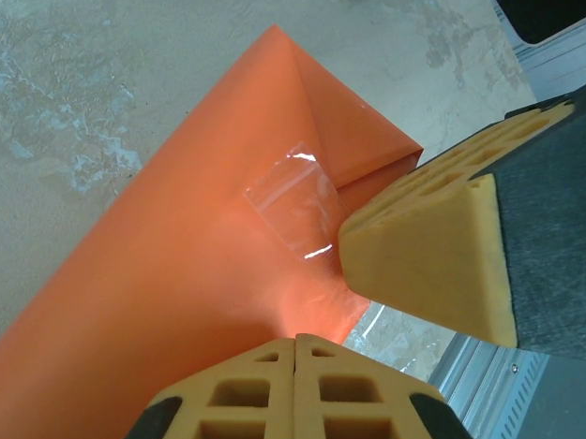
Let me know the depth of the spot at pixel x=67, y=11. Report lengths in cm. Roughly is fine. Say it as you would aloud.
Twenty-two centimetres.
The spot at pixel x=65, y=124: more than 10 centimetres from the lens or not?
Yes.
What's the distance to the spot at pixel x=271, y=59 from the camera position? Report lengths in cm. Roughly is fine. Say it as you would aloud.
Ten centimetres.
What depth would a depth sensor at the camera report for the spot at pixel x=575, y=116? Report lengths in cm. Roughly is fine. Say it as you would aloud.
Seven centimetres.
